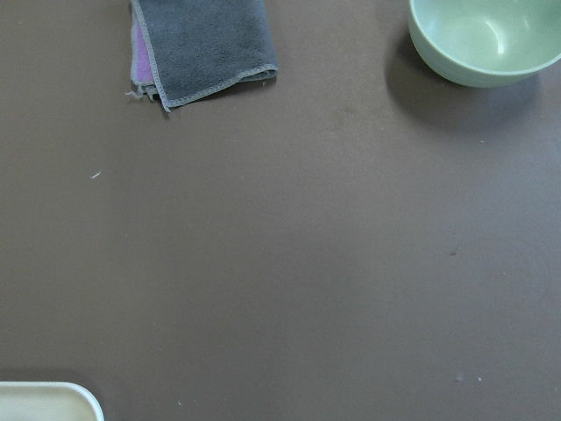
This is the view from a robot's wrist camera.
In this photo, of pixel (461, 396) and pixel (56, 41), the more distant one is pixel (56, 41).
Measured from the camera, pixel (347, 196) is 13 inches away.
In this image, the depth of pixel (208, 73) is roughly 14 inches.
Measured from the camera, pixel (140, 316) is 13 inches away.
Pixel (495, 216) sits 13 inches from the camera.
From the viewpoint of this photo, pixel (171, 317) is 12 inches away.
